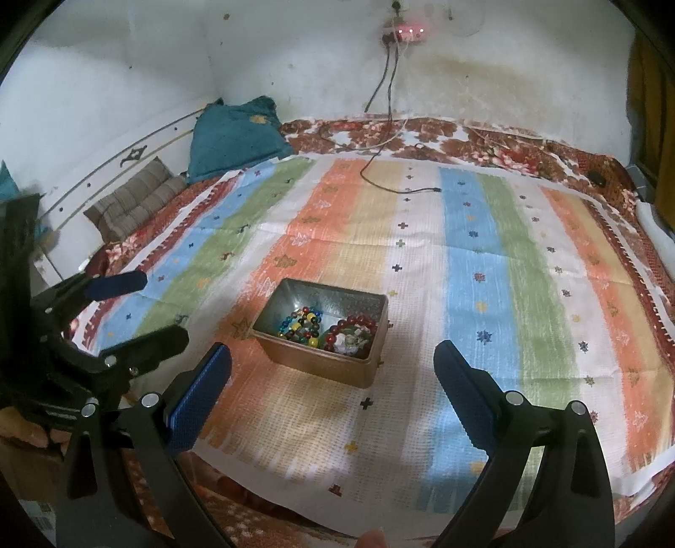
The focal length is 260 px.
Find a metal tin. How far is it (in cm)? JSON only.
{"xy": [291, 294], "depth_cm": 35.0}
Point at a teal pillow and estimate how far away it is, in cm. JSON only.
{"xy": [240, 135], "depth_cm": 84.5}
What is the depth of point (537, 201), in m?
0.526
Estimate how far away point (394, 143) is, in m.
0.809
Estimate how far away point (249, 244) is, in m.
0.499
